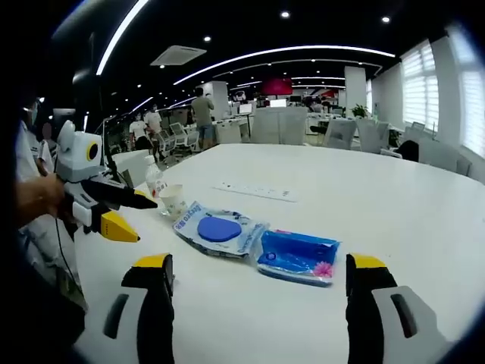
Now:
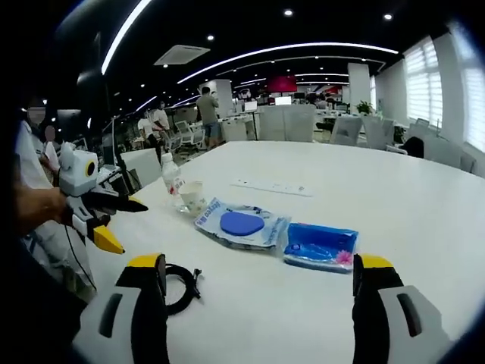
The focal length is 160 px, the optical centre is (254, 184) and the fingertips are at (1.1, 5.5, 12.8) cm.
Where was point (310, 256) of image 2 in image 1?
[285, 267]
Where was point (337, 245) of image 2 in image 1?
[316, 255]
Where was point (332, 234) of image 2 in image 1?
[309, 244]
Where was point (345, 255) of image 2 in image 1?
[325, 266]
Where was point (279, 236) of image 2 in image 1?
[253, 245]
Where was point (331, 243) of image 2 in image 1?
[309, 254]
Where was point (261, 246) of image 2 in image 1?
[235, 254]
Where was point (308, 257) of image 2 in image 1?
[283, 268]
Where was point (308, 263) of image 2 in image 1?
[283, 274]
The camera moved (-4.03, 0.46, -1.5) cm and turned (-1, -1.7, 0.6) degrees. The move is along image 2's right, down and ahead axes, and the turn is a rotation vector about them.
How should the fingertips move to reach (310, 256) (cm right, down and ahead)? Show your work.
In image 1: (285, 267)
Lens distortion: too large to triangulate
Depth ≈ 25.8 cm
Right of the camera ≈ 10.2 cm
Down from the camera ≈ 13.1 cm
From the fingertips = (right, down, depth) - fingertips = (10.2, 13.1, 25.8) - (1.1, 5.5, 12.8) = (9.1, 7.6, 13.0) cm
Between the fingers? no
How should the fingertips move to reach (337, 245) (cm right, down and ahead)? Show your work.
In image 1: (316, 255)
Lens distortion: too large to triangulate
Depth ≈ 25.2 cm
Right of the camera ≈ 15.4 cm
Down from the camera ≈ 11.2 cm
From the fingertips = (right, down, depth) - fingertips = (15.4, 11.2, 25.2) - (1.1, 5.5, 12.8) = (14.3, 5.7, 12.4) cm
Between the fingers? no
